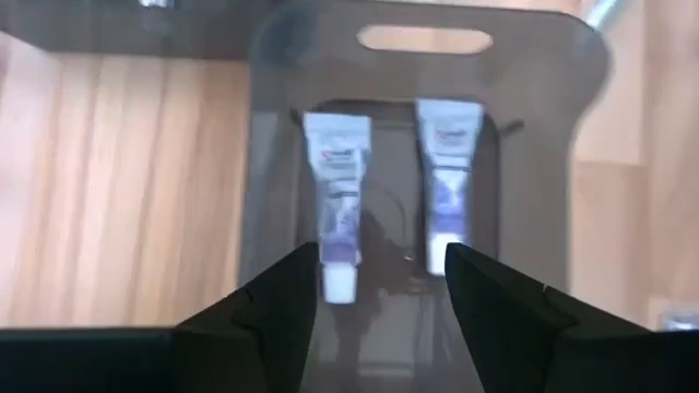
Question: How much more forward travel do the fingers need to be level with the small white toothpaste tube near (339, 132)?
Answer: 9.5 centimeters

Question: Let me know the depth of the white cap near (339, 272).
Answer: 17.8 centimeters

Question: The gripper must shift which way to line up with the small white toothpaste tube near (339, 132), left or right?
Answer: Left

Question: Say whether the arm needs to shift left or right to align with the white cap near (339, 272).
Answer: Left

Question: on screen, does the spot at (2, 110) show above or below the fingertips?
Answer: Above

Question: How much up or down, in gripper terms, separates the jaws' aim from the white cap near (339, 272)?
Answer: Down: 3.9 centimeters

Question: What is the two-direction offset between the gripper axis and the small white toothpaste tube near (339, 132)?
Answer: Left: 1.8 centimeters; up: 2.4 centimeters

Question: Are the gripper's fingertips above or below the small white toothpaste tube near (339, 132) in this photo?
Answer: Below

